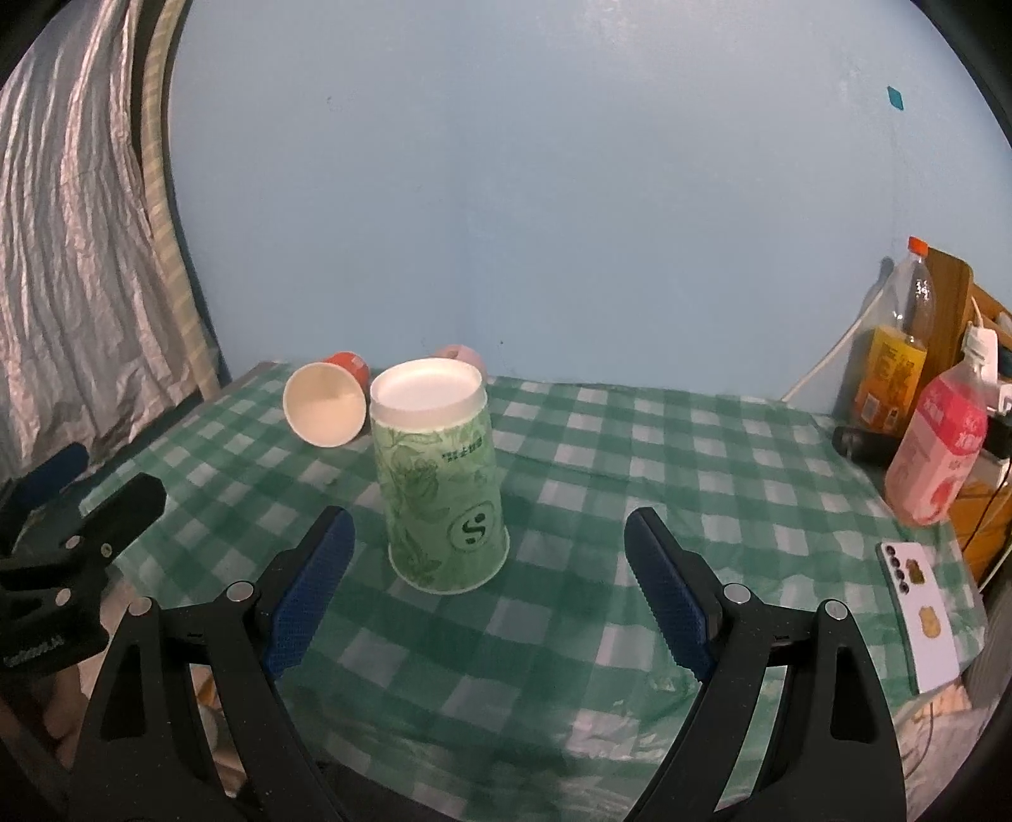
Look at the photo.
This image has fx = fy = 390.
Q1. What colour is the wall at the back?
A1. Light blue

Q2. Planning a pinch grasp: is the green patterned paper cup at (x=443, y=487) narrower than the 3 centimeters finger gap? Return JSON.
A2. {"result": false}

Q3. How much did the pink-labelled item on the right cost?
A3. Can't tell from the photo

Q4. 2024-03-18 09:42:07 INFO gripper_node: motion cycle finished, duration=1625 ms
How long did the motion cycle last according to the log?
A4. The motion cycle lasted 1625 ms.

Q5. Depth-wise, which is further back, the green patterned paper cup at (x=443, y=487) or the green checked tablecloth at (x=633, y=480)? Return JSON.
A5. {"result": "green checked tablecloth"}

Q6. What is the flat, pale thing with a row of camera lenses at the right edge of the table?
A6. Phone

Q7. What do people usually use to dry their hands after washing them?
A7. A towel

